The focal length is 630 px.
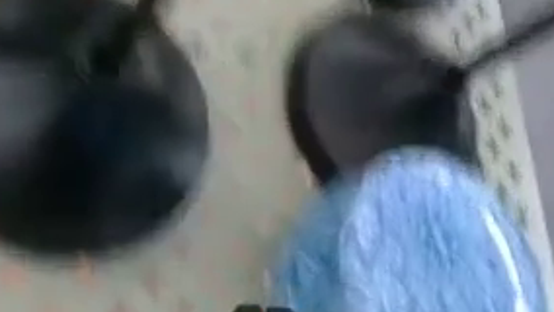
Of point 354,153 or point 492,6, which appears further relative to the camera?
point 492,6

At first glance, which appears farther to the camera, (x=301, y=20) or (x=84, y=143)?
(x=301, y=20)

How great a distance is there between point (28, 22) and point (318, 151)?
3.05 inches

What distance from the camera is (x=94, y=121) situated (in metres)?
0.135

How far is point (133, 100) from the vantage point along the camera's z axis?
0.141 meters

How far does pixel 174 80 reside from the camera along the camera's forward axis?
0.149 m

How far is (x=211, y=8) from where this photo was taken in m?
0.170

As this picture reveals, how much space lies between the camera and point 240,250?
149mm

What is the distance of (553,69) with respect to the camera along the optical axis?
7.090ft

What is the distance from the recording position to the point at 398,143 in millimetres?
180

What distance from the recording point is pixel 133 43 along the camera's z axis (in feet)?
0.467

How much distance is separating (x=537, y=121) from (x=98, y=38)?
2053mm

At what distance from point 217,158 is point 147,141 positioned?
20 millimetres

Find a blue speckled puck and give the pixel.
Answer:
[416, 277]

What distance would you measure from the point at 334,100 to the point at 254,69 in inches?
0.91

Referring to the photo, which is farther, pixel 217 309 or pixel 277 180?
pixel 277 180

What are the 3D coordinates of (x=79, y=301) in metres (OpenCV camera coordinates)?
(-0.041, 0.030, 0.124)

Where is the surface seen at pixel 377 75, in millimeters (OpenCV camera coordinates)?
(27, -22, 185)
